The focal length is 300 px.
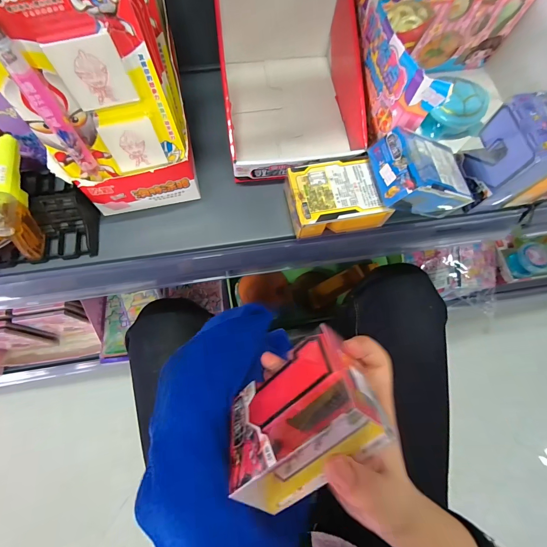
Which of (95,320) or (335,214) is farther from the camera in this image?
(95,320)

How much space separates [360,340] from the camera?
220 mm

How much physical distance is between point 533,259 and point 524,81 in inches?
20.09

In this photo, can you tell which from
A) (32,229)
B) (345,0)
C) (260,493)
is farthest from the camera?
(345,0)

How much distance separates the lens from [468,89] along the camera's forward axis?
1.252ft

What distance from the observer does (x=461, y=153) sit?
1.183 ft

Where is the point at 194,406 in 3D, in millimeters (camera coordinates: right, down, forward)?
(-58, 96, 220)

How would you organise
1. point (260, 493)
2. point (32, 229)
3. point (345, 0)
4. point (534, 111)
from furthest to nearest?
point (345, 0) > point (32, 229) > point (534, 111) > point (260, 493)

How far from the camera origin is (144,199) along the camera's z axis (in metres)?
0.334

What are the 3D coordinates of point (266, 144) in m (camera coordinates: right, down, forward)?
(-0.010, -0.168, 0.385)

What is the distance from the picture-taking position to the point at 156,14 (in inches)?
10.83

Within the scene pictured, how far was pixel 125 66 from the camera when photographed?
0.222 meters

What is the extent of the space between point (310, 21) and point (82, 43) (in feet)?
1.072

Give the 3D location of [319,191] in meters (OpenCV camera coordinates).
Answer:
(0.049, -0.089, 0.326)

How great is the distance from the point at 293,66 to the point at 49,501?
68.80 inches

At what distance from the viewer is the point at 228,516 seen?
0.200 m

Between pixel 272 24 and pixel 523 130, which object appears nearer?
pixel 523 130

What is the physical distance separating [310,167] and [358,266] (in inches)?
17.15

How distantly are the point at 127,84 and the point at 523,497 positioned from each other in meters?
2.627

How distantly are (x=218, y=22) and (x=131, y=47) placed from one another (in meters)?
0.174

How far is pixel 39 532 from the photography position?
117.8 cm

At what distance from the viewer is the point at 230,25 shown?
15.16 inches
